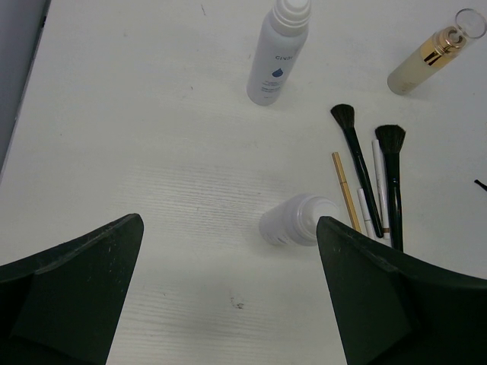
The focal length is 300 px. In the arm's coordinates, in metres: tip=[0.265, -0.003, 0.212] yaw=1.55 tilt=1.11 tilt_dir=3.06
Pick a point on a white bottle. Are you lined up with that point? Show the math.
White bottle: at (283, 36)
Where the gripper would land, going straight down: (215, 240)
Offset right in the image ~ 0.050 m
Offset up in the image ~ 0.168 m
Image right, in the arm's axes = (cos(yaw), sin(yaw)) = (cos(1.55), sin(1.55)) = (0.021, 1.000)
Image up, in the arm's axes = (-sin(yaw), cos(yaw)) = (-1.000, 0.021)
Move = offset right * image right + offset up * image up = 0.050 * (0.021, 1.000) + 0.168 * (-1.000, 0.021) = (-0.167, 0.054) m
Target = tip + move = (0.265, -0.003) + (-0.167, 0.054) = (0.098, 0.051) m
Distance to move = sqrt((-0.167)**2 + 0.054**2) = 0.176 m
Lined up (within 0.02 m)? 0.176 >= 0.02, so no
